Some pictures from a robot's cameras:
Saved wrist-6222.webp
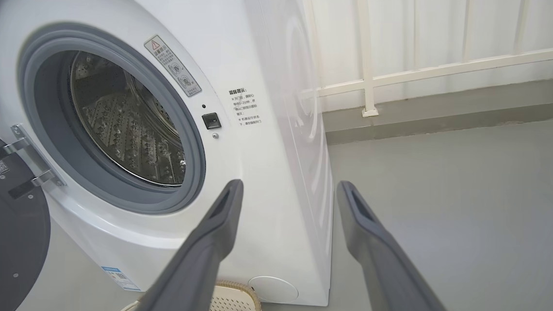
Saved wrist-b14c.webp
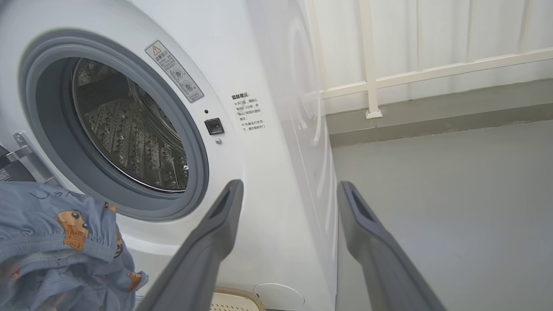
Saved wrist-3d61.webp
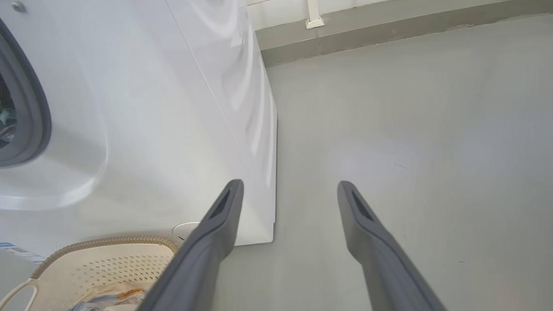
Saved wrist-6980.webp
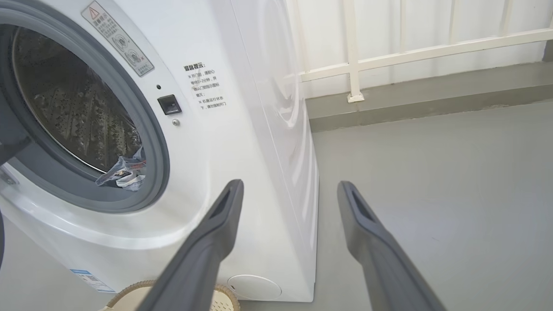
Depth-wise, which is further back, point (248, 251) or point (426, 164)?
point (426, 164)
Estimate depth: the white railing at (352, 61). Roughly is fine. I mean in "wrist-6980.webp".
approx. 92 cm
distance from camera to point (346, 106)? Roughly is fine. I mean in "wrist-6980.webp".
approx. 100 cm
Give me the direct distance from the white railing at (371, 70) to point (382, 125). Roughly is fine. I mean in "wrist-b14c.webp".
approx. 23 cm
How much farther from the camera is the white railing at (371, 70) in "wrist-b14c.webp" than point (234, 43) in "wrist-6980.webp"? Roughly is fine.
71 cm
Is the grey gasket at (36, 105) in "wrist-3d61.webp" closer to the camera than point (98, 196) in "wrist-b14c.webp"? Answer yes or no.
yes
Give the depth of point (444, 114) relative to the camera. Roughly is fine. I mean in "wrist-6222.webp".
approx. 93 cm
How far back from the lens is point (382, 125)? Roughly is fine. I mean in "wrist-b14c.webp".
approx. 97 cm
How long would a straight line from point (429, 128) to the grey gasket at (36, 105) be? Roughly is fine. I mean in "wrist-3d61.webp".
approx. 67 cm
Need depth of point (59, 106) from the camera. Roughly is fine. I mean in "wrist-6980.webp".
approx. 48 cm
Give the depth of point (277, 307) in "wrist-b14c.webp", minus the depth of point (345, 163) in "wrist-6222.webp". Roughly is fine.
-44 cm
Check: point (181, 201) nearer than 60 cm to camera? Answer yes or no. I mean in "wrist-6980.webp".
yes
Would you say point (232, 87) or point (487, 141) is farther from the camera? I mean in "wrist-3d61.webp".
point (487, 141)
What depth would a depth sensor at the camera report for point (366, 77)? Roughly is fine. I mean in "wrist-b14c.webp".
approx. 95 cm
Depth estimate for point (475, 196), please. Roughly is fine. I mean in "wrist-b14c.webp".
approx. 64 cm
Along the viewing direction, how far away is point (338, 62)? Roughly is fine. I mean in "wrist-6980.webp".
approx. 96 cm
